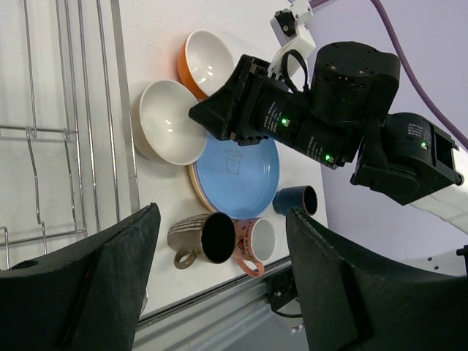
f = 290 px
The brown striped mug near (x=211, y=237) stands 3 inches high.
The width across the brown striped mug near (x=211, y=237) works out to 2 inches.
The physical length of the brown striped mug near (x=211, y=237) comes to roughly 4 inches.
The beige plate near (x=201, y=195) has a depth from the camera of 17 inches.
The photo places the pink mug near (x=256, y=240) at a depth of 19 inches.
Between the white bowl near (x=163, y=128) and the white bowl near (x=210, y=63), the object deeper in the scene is the white bowl near (x=210, y=63).
